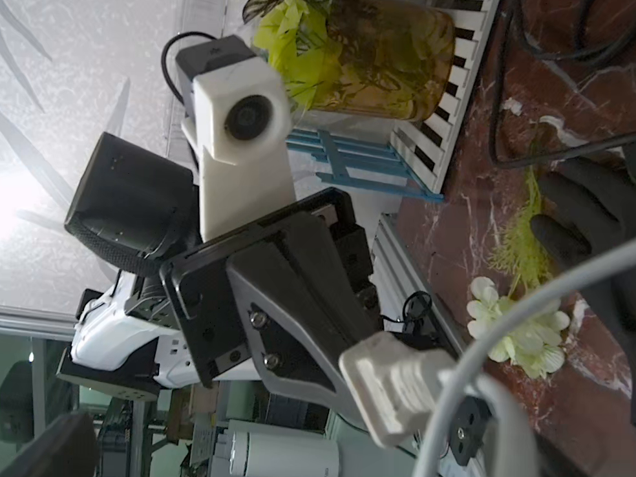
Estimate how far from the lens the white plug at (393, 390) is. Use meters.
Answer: Roughly 0.132 meters from the viewpoint.
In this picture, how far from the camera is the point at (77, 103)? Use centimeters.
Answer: 67.0 centimeters or so.
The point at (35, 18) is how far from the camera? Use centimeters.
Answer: Looks like 61.0 centimeters.
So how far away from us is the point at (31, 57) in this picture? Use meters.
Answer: It's about 0.632 meters away.
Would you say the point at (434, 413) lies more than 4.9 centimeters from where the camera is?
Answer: yep
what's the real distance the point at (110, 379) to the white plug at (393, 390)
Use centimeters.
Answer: About 42.9 centimeters.
